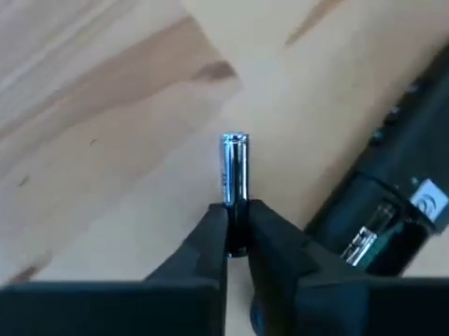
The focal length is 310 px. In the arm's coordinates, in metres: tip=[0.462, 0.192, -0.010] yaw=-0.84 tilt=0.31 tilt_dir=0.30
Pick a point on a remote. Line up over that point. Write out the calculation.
Remote: at (420, 200)
Where the gripper would land: (238, 220)
Offset right in the image ≈ 0.052 m
Offset up in the image ≈ 0.010 m
Image right, in the arm's axes = (cos(yaw), sin(yaw)) = (cos(-0.84), sin(-0.84)) = (0.667, -0.745)
Image up, in the arm's axes = (-sin(yaw), cos(yaw)) = (0.745, 0.667)
Move = offset right × image right + offset up × image up = 0.052 × (0.667, -0.745) + 0.010 × (0.745, 0.667) = (0.042, -0.032) m
New position = tip + move = (0.462, 0.192) + (0.042, -0.032) = (0.504, 0.160) m
Distance to move = √(0.042² + (-0.032)²) = 0.053 m
Lined up already (within 0.02 m)? 0.053 ≥ 0.02, so no
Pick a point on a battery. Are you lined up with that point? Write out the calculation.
Battery: at (235, 173)
Where the gripper would land: (238, 220)
Offset right in the image ≈ -0.004 m
Offset up in the image ≈ 0.018 m
Image right, in the arm's axes = (cos(yaw), sin(yaw)) = (cos(-0.84), sin(-0.84)) = (0.667, -0.745)
Image up, in the arm's axes = (-sin(yaw), cos(yaw)) = (0.745, 0.667)
Move = offset right × image right + offset up × image up = -0.004 × (0.667, -0.745) + 0.018 × (0.745, 0.667) = (0.011, 0.015) m
New position = tip + move = (0.462, 0.192) + (0.011, 0.015) = (0.473, 0.207) m
Distance to move = √(0.011² + 0.015²) = 0.019 m
Lined up (within 0.02 m)? 0.019 < 0.02, so yes
